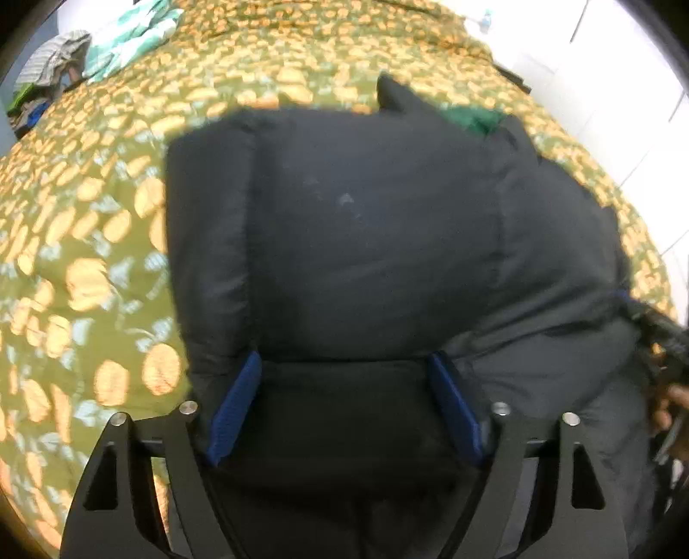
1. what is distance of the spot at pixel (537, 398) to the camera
The spot at pixel (537, 398) sits about 4.4 in away.
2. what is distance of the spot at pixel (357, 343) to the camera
The spot at pixel (357, 343) sits about 4.4 in away.
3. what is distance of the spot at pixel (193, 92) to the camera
The spot at pixel (193, 92) sits about 10.4 in away.
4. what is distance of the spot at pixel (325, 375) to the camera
The spot at pixel (325, 375) sits about 4.5 in away.
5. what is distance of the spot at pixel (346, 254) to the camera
The spot at pixel (346, 254) sits about 4.1 in away.
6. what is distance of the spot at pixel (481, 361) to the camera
The spot at pixel (481, 361) sits about 4.9 in away.
